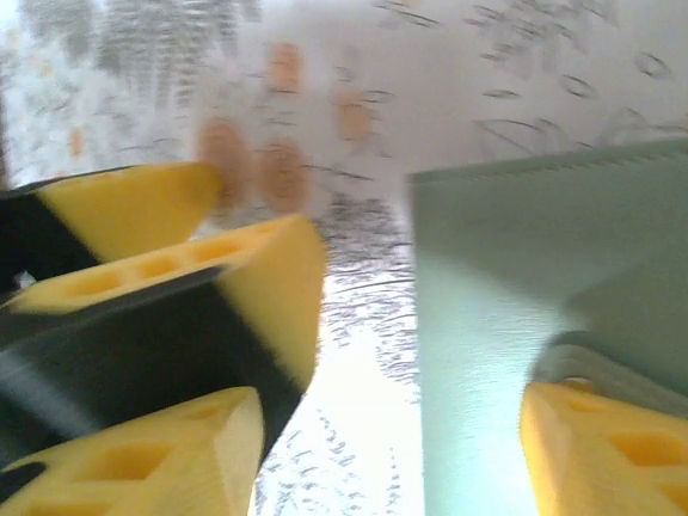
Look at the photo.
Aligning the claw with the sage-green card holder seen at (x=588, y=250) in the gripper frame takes 4.3 cm right and 2.5 cm up.
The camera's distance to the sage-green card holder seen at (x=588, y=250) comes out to 10.2 cm.
